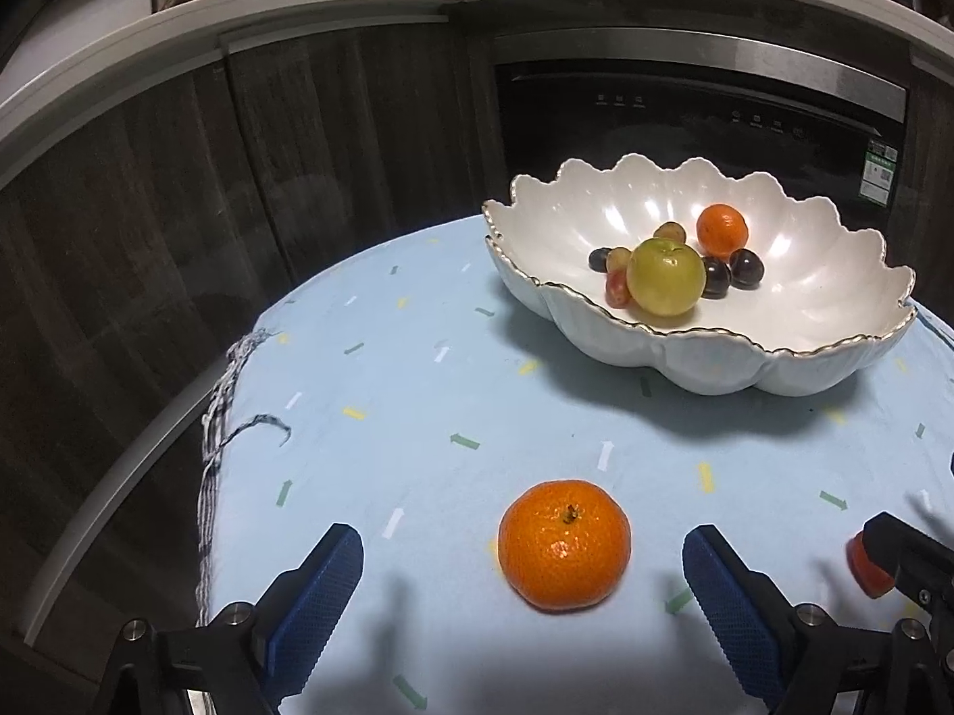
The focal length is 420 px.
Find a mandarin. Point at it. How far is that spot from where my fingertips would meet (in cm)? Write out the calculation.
Where the fingertips would meet: pixel (516, 523), depth ≈ 13.1 cm
Mandarin: pixel (565, 537), depth ≈ 12.3 cm
Forward = object depth − fingertip depth = 12.3 − 13.1 = -0.8 cm
Right of the fingertips ≈ 1.5 cm
Down from the fingertips ≈ 0.3 cm
Distance = √(forward² + right² + down²) = √((-0.8)² + 1.5² + 0.3²) = 1.7 cm
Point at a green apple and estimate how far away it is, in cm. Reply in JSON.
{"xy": [667, 277], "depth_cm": 20.9}
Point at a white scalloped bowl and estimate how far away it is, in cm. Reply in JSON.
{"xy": [828, 308], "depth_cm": 22.5}
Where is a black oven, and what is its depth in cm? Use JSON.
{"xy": [599, 94], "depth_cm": 44.1}
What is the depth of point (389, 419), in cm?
21.1
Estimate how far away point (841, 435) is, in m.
0.172
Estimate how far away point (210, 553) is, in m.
0.153
